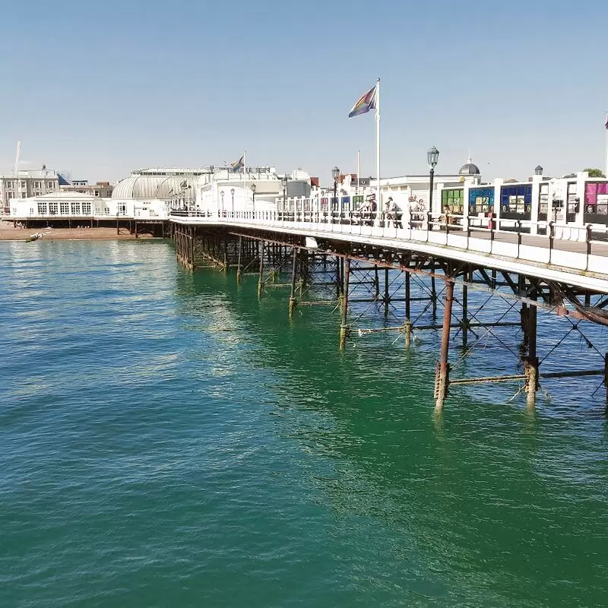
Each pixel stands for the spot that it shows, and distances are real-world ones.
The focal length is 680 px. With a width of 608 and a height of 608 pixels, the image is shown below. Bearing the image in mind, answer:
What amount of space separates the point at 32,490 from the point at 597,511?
12.9 m

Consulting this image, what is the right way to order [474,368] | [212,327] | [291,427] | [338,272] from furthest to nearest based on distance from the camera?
1. [338,272]
2. [212,327]
3. [474,368]
4. [291,427]

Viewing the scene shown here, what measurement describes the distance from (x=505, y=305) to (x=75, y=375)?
1060 inches

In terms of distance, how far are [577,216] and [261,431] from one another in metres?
12.1

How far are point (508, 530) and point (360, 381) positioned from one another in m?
11.0

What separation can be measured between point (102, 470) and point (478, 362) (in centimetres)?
1583

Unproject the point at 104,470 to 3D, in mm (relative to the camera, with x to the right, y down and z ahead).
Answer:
(-5045, 4200, 17094)

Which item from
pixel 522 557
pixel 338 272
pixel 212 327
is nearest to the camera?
pixel 522 557

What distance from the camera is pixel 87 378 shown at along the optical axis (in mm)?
25688

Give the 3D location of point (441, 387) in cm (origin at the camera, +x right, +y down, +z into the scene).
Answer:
(425, 258, 2095)

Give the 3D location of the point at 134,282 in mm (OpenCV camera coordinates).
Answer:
(-14183, -1809, 56438)

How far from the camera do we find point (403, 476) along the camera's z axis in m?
16.6

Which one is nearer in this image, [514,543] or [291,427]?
[514,543]

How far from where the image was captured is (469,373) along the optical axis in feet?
84.0

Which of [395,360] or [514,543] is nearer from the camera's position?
[514,543]

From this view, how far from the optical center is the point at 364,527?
14312 mm

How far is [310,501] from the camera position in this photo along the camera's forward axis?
15.4 metres

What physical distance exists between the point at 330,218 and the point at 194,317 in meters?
11.5

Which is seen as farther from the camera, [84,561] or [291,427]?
[291,427]

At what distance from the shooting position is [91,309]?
4188 centimetres

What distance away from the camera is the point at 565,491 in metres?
15.5

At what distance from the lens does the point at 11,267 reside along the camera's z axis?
6844 cm

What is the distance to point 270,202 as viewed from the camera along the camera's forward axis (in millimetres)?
70438
